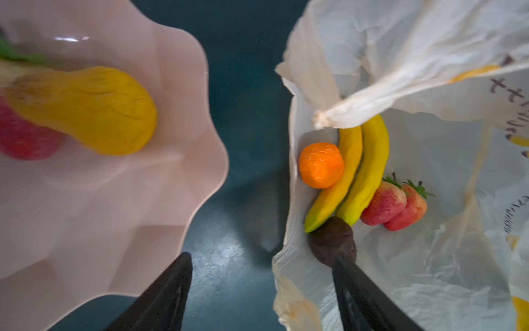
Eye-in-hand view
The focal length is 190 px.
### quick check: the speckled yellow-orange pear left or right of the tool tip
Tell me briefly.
Should be left.

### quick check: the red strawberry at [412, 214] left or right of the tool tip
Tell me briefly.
Should be right.

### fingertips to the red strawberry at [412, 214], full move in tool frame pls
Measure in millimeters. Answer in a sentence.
Shift 242 mm to the right, 113 mm down and 162 mm forward.

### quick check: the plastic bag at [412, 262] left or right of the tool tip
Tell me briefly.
Should be right.

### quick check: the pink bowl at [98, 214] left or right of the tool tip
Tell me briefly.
Should be left.

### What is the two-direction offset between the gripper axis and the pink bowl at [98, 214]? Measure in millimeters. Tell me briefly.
Move 149 mm to the left and 29 mm down.

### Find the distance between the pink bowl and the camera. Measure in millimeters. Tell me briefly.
It's about 171 mm away.

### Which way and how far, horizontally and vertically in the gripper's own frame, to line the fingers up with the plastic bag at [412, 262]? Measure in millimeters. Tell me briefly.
Shift 244 mm to the right and 180 mm down.

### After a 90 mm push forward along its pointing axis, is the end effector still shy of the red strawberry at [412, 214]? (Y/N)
Y

